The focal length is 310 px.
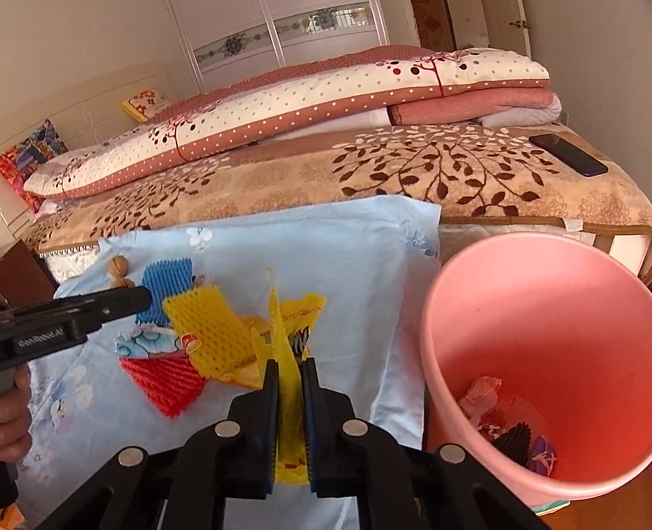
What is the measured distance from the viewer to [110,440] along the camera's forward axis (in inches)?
7.30

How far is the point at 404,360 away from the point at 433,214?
0.651 ft

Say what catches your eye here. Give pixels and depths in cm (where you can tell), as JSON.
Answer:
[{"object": "yellow plastic wrapper", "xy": [283, 332]}, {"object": "blue cloth", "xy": [345, 260], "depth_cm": 31.8}, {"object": "pink bin", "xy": [549, 301], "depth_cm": 24.9}]

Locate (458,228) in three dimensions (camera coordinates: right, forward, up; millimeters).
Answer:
(186, 413, 53)

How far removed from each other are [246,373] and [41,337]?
145mm

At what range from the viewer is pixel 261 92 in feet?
1.99

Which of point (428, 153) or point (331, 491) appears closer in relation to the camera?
point (331, 491)

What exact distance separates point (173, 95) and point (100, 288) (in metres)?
2.38

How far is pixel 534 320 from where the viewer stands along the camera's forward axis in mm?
264

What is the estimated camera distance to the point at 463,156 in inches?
16.80

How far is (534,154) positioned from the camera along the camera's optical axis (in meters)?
0.41

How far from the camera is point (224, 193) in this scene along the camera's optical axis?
512mm

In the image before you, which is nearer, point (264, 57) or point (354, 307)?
point (354, 307)

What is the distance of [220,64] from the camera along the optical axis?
2.31 metres

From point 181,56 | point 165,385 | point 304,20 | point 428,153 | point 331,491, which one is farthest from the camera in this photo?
point 181,56

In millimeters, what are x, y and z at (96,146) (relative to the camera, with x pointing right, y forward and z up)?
(-1024, 1079, 576)

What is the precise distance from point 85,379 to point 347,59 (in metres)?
1.64

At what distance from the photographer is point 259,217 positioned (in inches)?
15.82
